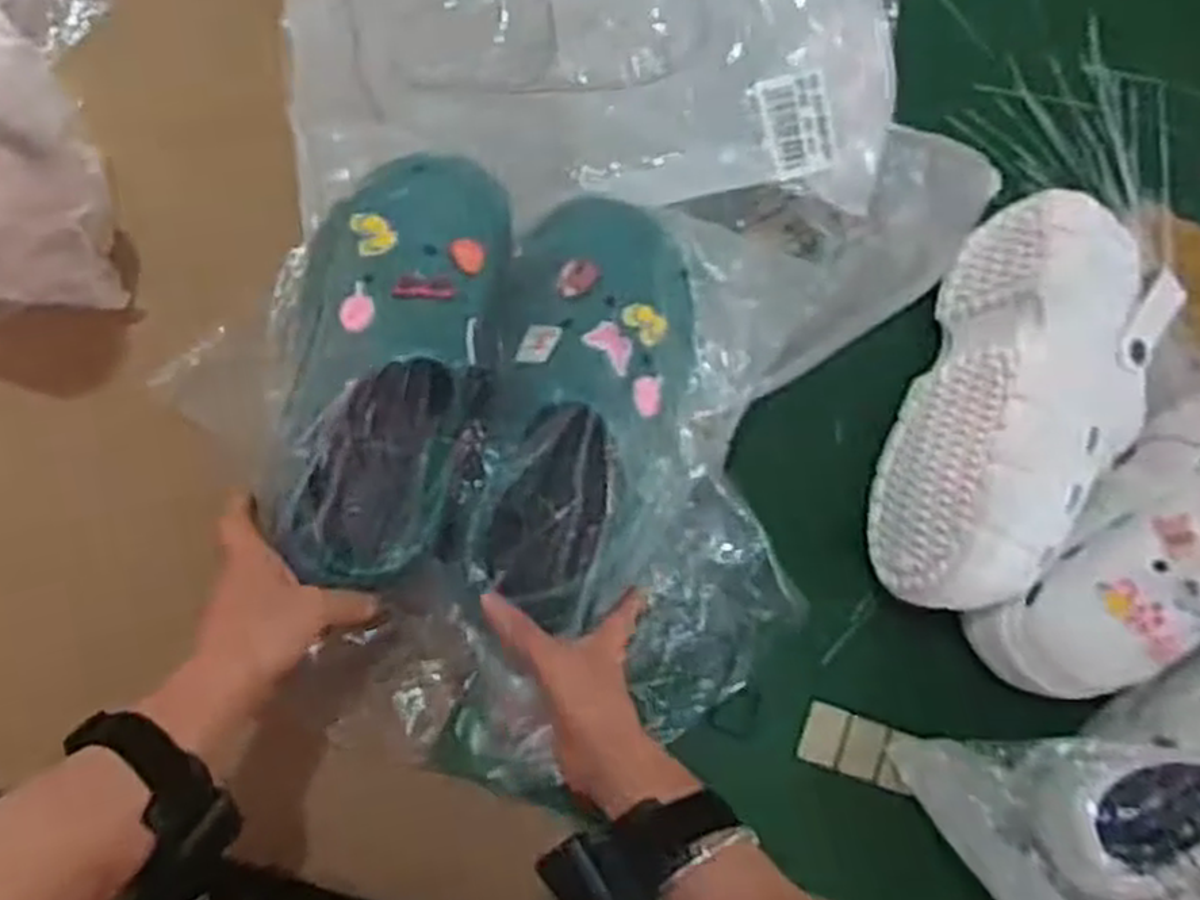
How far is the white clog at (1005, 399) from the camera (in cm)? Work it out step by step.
Edge pixels: (1094, 196), (944, 611)
Real size ≈ 27.9 cm
Size in pixels = √((1094 − 944)² + (611 − 196)²) = 441 px
Focal length ≈ 1030 px
Distance from the camera = focal length × real size / size in pixels = 1030 × 27.9 / 441 = 65.2 cm
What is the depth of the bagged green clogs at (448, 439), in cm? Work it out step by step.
Edge pixels: (362, 178), (708, 712)
Real size ≈ 37.8 cm
Size in pixels = √((708 − 362)² + (712 − 178)²) = 636 px
Distance from the camera = focal length × real size / size in pixels = 1030 × 37.8 / 636 = 61.2 cm
